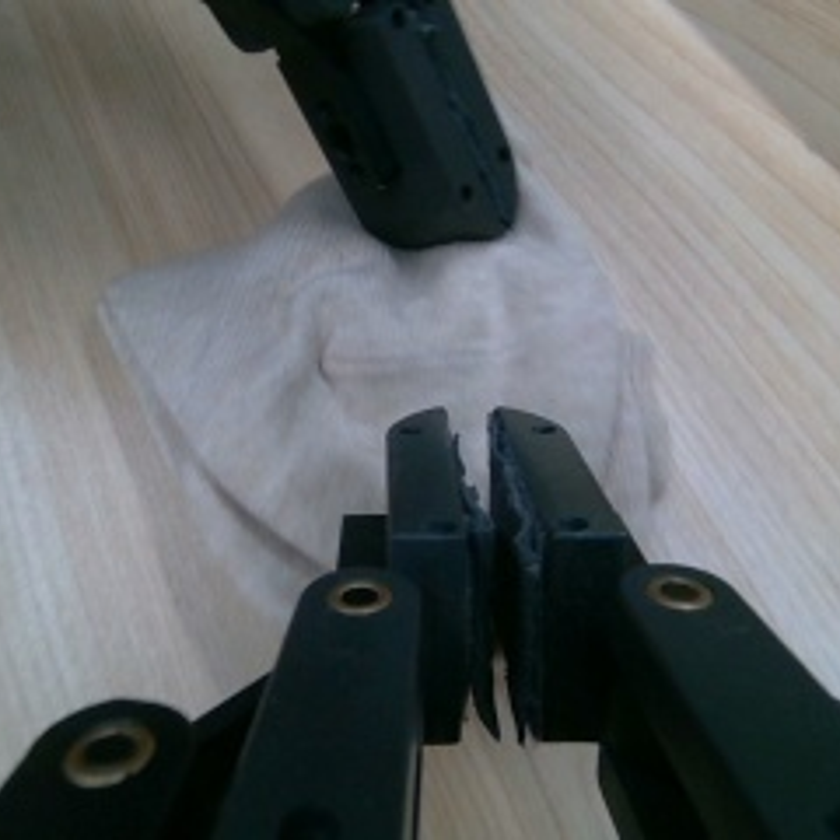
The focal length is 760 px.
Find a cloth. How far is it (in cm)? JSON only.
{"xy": [306, 334], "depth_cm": 11.2}
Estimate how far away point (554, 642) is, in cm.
6.8
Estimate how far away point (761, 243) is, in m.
0.162
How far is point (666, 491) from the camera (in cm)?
13.6
